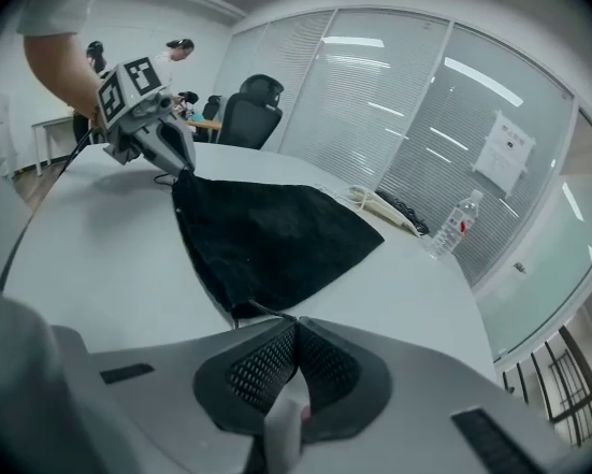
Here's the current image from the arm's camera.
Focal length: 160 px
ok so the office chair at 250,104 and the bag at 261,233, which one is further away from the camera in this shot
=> the office chair
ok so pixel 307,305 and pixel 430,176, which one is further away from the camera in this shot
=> pixel 430,176
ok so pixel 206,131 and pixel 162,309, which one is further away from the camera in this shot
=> pixel 206,131
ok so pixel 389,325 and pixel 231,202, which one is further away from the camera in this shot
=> pixel 231,202
